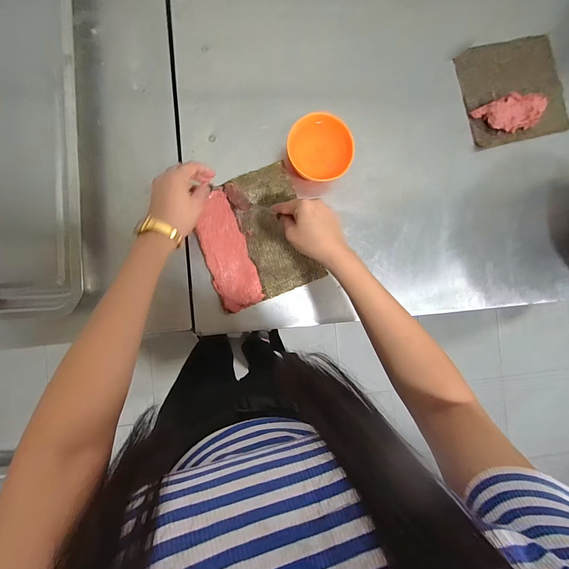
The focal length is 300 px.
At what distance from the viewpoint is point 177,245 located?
0.34 meters

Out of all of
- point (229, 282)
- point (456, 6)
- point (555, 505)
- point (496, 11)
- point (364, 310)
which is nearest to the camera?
point (555, 505)

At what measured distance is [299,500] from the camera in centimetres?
18.1

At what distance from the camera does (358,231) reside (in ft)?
1.72

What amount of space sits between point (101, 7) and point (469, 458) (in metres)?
0.77

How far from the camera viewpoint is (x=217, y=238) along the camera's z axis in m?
0.47

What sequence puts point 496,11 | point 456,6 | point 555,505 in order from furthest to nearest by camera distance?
point 496,11
point 456,6
point 555,505

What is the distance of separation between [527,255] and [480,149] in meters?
0.21

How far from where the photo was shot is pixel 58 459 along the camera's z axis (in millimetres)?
219

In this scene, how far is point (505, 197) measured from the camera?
569mm

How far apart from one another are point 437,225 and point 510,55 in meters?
0.33

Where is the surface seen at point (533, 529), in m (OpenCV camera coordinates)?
(0.154, 0.153, 0.202)

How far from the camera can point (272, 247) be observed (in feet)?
1.61

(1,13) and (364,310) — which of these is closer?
(364,310)

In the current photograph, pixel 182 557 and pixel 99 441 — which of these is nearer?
pixel 182 557

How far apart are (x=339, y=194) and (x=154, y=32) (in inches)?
15.53

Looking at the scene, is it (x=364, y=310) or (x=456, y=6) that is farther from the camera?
(x=456, y=6)

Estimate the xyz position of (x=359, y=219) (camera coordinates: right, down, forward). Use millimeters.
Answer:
(127, -112, 523)

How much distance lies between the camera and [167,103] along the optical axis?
46.3cm

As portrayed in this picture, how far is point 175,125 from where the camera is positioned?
18.35 inches

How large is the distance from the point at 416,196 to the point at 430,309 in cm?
19.9

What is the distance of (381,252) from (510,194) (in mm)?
269

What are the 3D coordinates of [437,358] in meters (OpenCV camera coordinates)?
(0.167, 0.081, 0.344)
